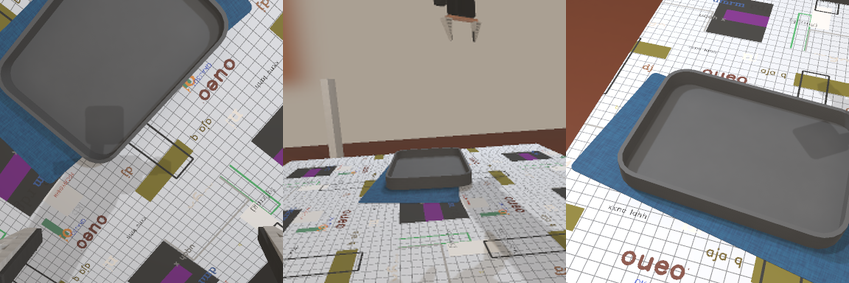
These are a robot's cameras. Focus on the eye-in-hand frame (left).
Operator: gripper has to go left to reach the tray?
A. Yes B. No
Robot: A
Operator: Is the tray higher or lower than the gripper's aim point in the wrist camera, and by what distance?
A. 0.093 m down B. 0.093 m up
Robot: B
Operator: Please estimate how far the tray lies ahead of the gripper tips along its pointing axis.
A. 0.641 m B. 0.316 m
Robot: B
